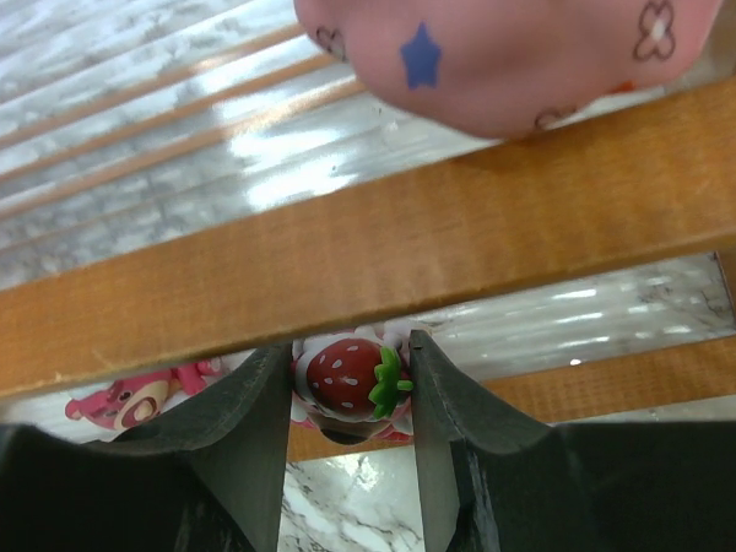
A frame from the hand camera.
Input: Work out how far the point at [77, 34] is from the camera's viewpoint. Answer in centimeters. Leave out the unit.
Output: 30.6
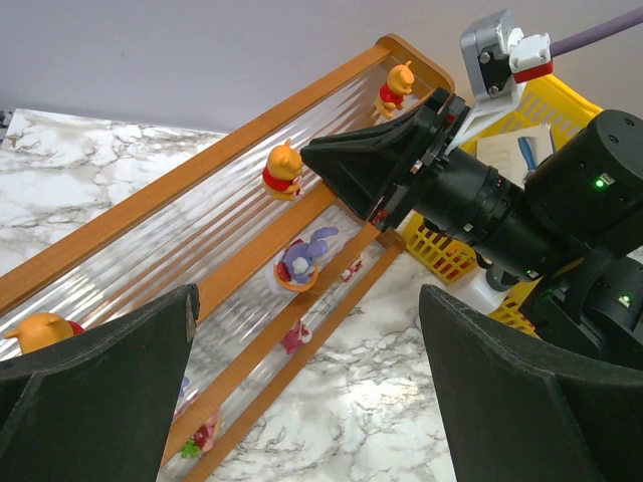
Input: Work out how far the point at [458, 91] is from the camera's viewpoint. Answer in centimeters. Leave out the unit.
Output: 68.1
